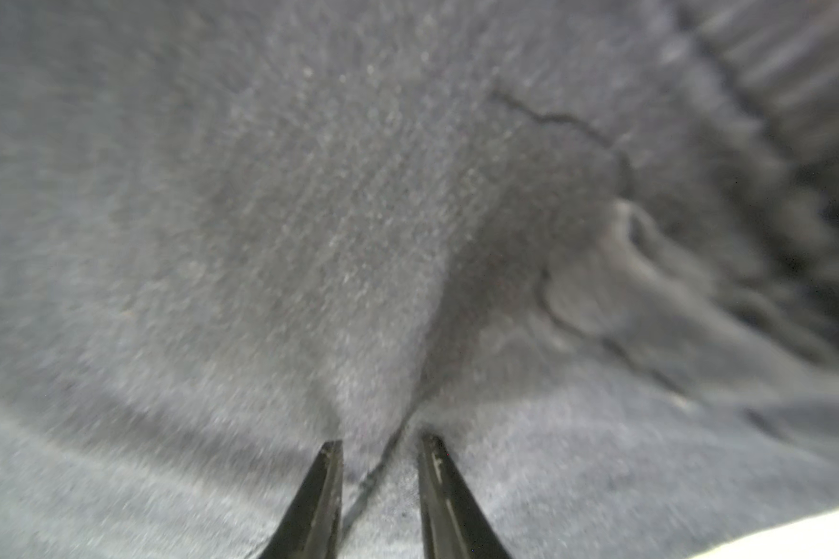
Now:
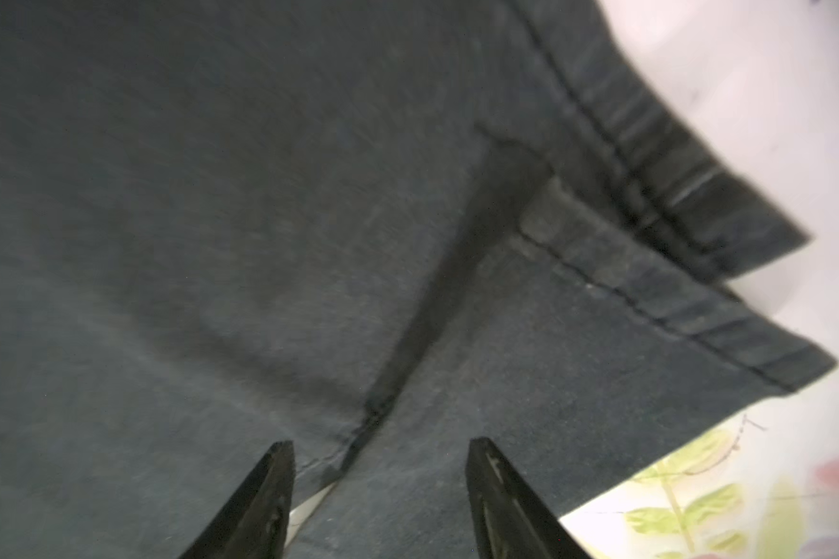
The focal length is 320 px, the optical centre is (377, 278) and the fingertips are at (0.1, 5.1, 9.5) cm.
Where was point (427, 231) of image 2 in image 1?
[416, 267]
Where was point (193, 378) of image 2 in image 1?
[113, 467]
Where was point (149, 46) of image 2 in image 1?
out of view
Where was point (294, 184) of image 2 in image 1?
[199, 209]
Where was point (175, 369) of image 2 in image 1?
[87, 458]
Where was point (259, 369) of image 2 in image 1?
[200, 448]
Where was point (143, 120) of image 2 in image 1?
out of view
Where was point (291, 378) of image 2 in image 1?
[245, 455]
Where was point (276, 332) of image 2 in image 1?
[216, 402]
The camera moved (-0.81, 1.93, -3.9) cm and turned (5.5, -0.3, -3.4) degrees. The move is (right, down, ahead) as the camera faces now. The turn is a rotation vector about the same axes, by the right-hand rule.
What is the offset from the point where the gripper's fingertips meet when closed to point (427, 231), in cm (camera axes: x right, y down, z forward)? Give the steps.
Match in image 1: (416, 267)
Lens distortion: small
With the camera's turn undone = (416, 267) rotated by (-5.5, 0.3, 3.4) degrees = (417, 300)
Parallax in y = 300 - 231 = 69 px
Pixels from centre = 300 - 278 = 22 px
Depth = (focal length × move down - pixels from centre × move ahead) / parallax = (320 × 1.93 - 22 × (-3.9)) / 69 = (617.6 - (-85.8)) / 69 = 703.4 / 69 = 10.2 cm
Right of the camera = (x - centre x) × depth / focal length = (427 - 377) × 10.2 / 320 = 1.6 cm
Down from the camera = (y - centre y) × depth / focal length = (231 - 278) × 10.2 / 320 = -1.5 cm
From the fingertips = (right, down, depth) - fingertips = (1.6, -1.5, 10.2) - (0.1, 5.1, 9.5) = (1.5, -6.6, 0.7) cm
Is that point where the fingertips would close? no
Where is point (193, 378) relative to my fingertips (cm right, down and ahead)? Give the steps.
Match in image 1: (113, 467)
Lens distortion: small
With the camera's turn undone = (113, 467) rotated by (-5.5, 0.3, 3.4) degrees = (87, 493)
Parallax in y = 493 - 378 = 115 px
Pixels from centre = 493 - 278 = 215 px
Depth = (focal length × move down - pixels from centre × move ahead) / parallax = (320 × 1.93 - 215 × (-3.9)) / 115 = (617.6 - (-838.5)) / 115 = 1456.1 / 115 = 12.7 cm
Right of the camera ≈ -7.3 cm
Down from the camera ≈ 3.7 cm
From the fingertips = (right, down, depth) - fingertips = (-7.3, 3.7, 12.7) - (0.1, 5.1, 9.5) = (-7.4, -1.4, 3.2) cm
Is that point where the fingertips would close? no
